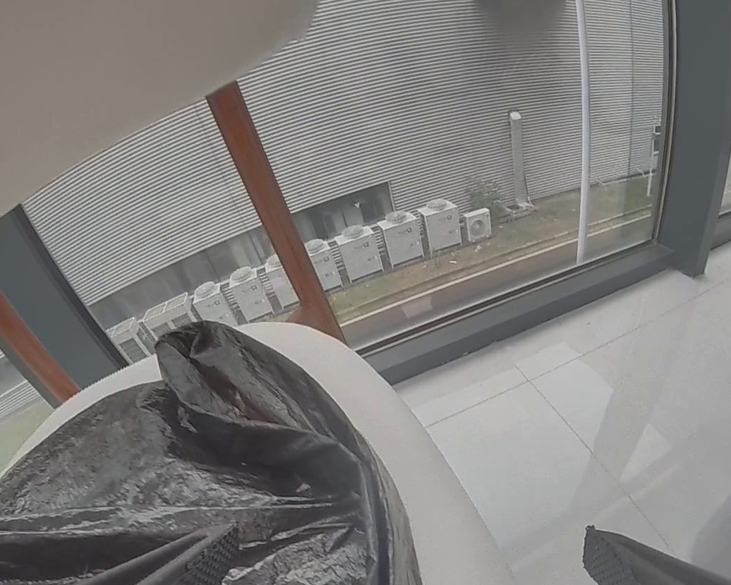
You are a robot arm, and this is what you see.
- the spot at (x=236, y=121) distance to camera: 0.278 meters
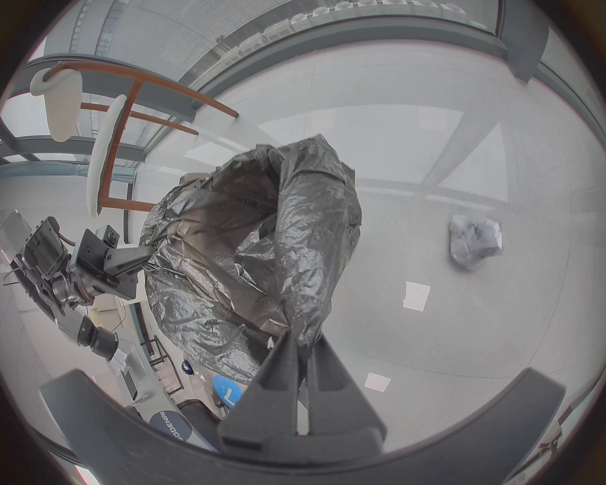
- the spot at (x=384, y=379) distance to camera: 0.323 meters
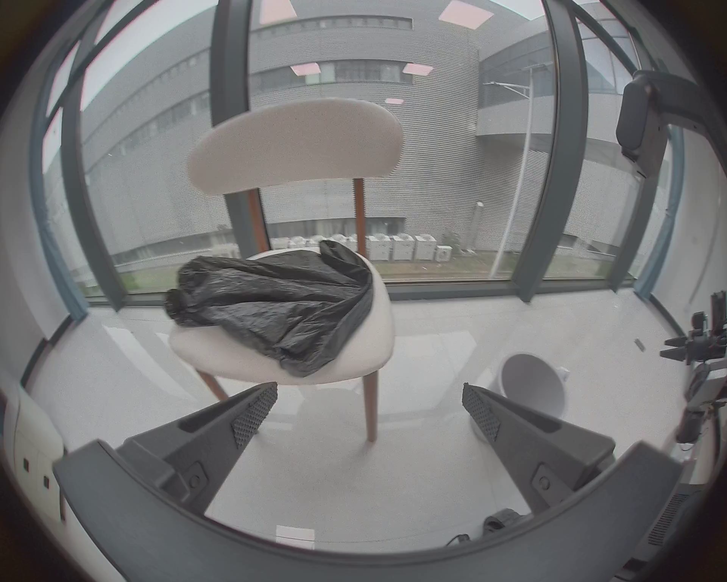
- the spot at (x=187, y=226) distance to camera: 0.674 meters
